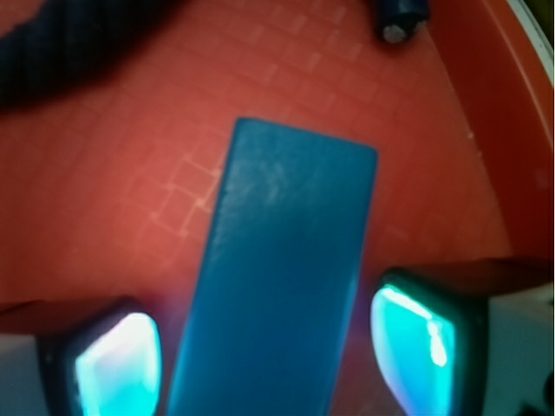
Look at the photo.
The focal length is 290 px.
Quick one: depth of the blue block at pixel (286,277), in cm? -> About 6.7 cm
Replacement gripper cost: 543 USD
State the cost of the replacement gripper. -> 543 USD
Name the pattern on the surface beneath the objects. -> brick-like or basket-weave pattern
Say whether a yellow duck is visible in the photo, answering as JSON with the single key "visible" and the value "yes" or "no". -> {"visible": "no"}
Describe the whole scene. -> A blue rectangular block lies on a red surface, between two gripper fingers with glossy, cyan-lit tips. A dark, ridged object is at the top left, and a dark object with a pale, rounded end is at the top right. A raised red edge runs down the right side.
